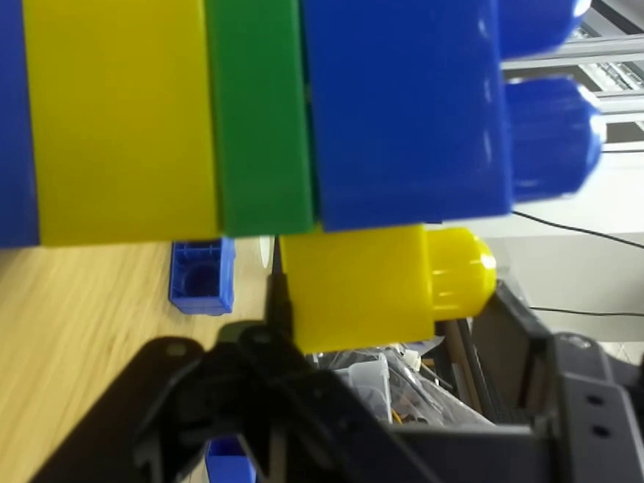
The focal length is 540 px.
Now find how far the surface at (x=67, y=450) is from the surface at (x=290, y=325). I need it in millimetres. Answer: Roughly 58 millimetres.
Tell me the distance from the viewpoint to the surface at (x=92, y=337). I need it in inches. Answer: 8.7 inches.
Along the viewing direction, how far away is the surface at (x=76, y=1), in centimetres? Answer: It's roughly 11.1 centimetres from the lens.
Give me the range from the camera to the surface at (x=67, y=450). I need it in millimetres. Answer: Close to 84 millimetres.
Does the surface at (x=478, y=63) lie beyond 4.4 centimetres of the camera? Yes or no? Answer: Yes.
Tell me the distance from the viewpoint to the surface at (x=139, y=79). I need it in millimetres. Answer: Its depth is about 113 millimetres.
